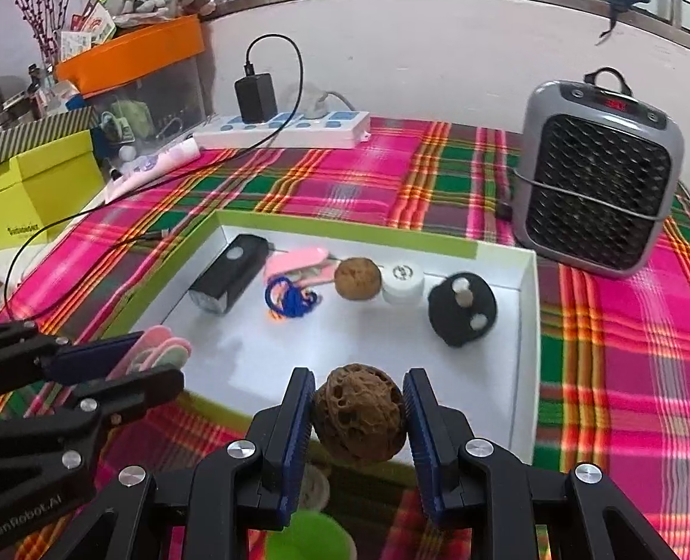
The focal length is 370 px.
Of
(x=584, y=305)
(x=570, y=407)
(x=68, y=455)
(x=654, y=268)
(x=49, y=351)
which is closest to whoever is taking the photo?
(x=68, y=455)

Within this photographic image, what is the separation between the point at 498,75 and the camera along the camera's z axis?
438 mm

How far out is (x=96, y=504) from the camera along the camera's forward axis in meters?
0.052

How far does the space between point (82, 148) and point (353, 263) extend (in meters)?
0.455

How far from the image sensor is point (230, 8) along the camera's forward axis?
0.490 m

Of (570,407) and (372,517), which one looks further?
(570,407)

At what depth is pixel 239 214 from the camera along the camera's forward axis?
27.1 centimetres

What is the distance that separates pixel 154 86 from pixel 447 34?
457 mm

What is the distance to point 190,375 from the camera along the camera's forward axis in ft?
0.679

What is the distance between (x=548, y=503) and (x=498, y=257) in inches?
7.01

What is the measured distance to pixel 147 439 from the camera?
0.578 feet

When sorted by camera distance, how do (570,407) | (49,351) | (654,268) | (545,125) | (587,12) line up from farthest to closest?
(587,12), (654,268), (545,125), (570,407), (49,351)

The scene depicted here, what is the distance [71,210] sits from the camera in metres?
0.401

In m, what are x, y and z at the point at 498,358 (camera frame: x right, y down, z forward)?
(0.087, 0.044, 0.193)

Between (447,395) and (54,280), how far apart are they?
0.391 meters

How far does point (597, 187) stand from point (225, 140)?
0.448 m

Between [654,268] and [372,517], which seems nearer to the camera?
[372,517]

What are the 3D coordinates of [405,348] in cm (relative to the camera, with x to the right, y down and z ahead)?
(3.5, 3.9, 20.7)

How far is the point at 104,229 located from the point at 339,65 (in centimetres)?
41.9

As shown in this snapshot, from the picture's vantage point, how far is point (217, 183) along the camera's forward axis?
1.283ft

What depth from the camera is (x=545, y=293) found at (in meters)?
0.225

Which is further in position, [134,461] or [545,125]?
[545,125]

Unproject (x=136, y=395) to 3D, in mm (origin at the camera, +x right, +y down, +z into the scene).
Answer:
(-84, 46, 125)
